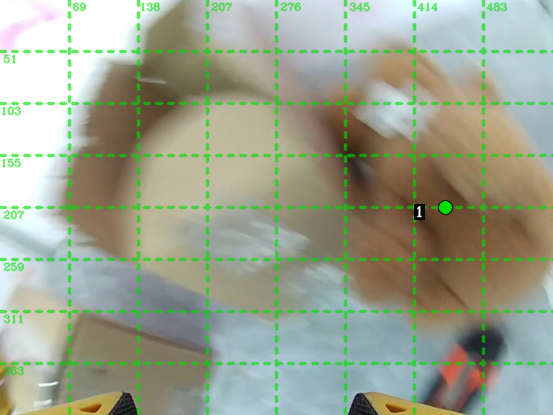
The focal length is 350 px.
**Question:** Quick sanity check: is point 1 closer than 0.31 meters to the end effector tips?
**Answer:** yes

